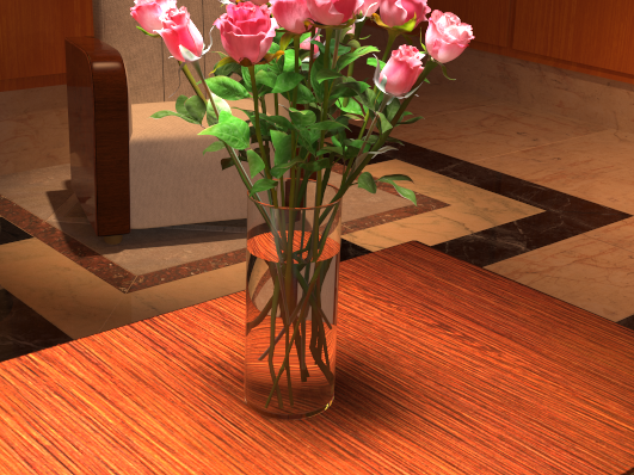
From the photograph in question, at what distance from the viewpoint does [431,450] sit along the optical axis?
1.32 metres

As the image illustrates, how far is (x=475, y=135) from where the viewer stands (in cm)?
482

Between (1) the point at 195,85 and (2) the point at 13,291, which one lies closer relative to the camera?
(1) the point at 195,85

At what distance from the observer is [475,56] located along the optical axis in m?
5.62

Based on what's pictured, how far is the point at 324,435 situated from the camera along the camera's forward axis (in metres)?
1.35

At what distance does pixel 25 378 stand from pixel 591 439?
75 cm

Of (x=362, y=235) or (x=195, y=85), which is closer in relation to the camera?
(x=195, y=85)

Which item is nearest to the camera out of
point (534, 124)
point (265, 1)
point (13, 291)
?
point (265, 1)

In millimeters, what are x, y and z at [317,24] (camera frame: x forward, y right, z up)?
(1125, 0, 229)

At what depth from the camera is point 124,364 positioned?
1510mm

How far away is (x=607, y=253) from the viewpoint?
136 inches

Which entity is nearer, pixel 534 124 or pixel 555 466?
pixel 555 466

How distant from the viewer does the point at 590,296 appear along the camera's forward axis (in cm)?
312

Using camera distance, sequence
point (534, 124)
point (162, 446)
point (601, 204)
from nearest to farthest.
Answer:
1. point (162, 446)
2. point (601, 204)
3. point (534, 124)

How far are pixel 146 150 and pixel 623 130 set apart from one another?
8.63 feet

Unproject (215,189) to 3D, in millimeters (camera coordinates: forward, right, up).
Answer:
(3413, -323, 156)

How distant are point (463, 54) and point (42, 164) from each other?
252 cm

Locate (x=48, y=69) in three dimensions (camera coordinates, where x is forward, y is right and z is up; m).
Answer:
(3.98, -1.00, 0.63)

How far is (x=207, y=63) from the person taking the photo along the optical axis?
12.1 ft

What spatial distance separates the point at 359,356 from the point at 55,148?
2.86m

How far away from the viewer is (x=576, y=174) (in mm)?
4284

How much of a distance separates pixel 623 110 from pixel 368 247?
6.91 feet

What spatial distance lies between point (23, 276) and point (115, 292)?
30cm
